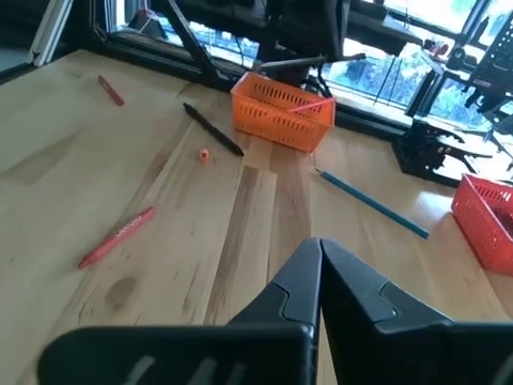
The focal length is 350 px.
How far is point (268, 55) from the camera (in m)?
0.600
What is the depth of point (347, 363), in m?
0.073
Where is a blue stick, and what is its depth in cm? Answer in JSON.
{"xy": [351, 190], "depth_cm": 46.3}
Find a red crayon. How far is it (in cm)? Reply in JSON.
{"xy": [144, 217], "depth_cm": 31.3}
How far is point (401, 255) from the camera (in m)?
0.390
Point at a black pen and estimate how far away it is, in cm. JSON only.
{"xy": [193, 113], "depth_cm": 49.9}
